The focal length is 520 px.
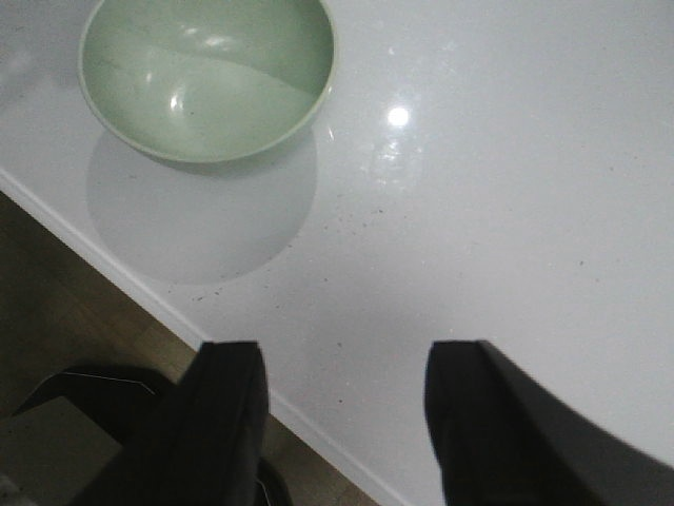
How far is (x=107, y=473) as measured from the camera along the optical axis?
0.075 m

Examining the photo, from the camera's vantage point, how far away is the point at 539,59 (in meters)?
0.352

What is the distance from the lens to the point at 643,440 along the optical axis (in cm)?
27.7

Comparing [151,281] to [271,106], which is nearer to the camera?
[151,281]

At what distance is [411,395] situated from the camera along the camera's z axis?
0.281m

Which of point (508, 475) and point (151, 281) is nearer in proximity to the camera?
point (508, 475)

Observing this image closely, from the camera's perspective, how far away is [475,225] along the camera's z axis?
31.2cm

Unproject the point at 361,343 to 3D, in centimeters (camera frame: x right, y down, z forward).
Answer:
(1.6, 5.7, 28.9)

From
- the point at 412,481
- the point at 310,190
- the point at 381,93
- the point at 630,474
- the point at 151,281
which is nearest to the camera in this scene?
the point at 630,474

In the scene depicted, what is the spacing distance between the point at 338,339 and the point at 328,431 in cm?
4.8

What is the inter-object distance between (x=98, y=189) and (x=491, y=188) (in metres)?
0.237

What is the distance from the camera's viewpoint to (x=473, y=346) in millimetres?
105

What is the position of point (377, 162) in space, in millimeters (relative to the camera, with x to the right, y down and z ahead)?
(27, -49, 323)

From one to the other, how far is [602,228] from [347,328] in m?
0.166

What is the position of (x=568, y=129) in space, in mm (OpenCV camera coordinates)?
(151, -72, 336)

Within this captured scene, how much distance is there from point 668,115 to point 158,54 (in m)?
0.327

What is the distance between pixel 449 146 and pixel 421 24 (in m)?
0.094

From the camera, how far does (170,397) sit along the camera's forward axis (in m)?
0.091

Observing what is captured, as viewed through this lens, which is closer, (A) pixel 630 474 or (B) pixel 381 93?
(A) pixel 630 474

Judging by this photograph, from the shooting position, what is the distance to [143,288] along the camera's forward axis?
29.4 centimetres

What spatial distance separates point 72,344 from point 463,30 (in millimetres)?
923

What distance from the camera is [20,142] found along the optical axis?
318 mm

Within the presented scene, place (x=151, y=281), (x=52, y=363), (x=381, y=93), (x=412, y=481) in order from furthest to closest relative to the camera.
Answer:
(x=52, y=363)
(x=381, y=93)
(x=151, y=281)
(x=412, y=481)
